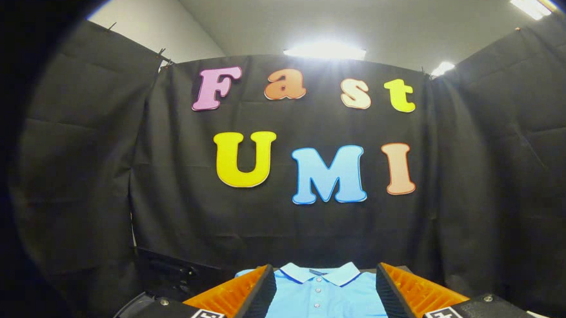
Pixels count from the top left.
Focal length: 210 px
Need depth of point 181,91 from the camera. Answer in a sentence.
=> The estimated depth of point 181,91 from the camera is 45.0 inches.
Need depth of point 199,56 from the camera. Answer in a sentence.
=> The estimated depth of point 199,56 from the camera is 76.9 inches.
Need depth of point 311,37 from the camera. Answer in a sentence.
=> The estimated depth of point 311,37 from the camera is 89.8 inches.
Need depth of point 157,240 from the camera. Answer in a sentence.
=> The estimated depth of point 157,240 from the camera is 34.0 inches.
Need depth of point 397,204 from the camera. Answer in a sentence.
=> The estimated depth of point 397,204 from the camera is 35.3 inches.
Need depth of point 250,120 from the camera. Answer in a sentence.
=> The estimated depth of point 250,120 from the camera is 43.9 inches.
